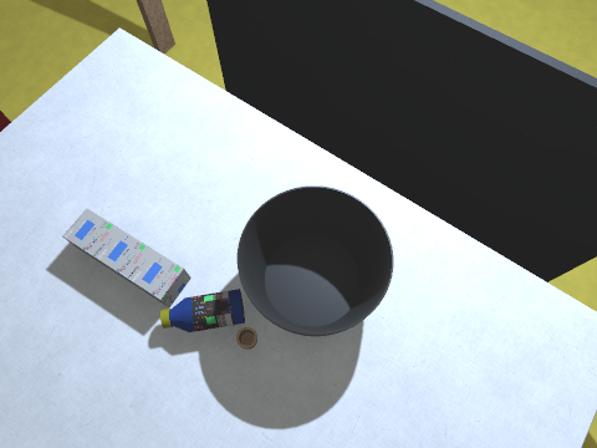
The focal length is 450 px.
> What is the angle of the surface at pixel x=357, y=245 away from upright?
About 20°.
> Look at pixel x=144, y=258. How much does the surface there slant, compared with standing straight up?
About 90°.
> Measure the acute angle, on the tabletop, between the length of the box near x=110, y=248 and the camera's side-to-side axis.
About 31°.
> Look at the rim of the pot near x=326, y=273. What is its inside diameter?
About 22.5 cm.
